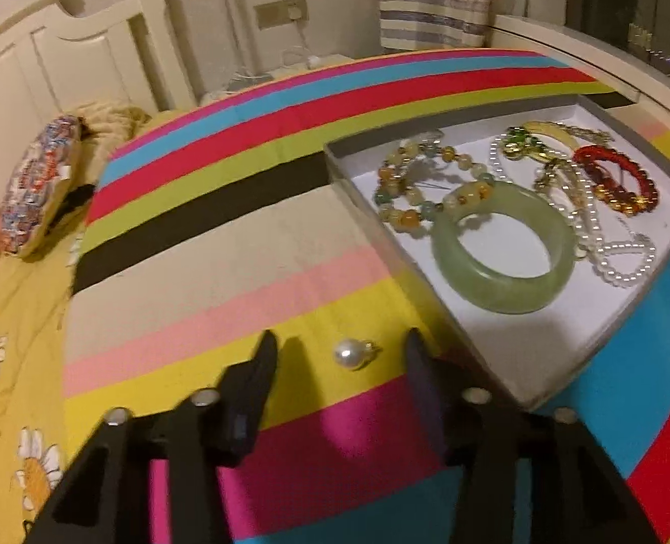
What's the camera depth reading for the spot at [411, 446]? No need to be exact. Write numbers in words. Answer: eleven centimetres
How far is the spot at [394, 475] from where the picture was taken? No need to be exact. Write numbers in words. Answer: ten centimetres
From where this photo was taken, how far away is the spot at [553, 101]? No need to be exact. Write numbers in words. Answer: twenty-one centimetres
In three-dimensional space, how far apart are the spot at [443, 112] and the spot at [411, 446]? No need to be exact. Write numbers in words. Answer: twenty-one centimetres
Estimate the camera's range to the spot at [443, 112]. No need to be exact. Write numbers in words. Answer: nineteen centimetres
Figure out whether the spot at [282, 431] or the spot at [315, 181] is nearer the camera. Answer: the spot at [282, 431]
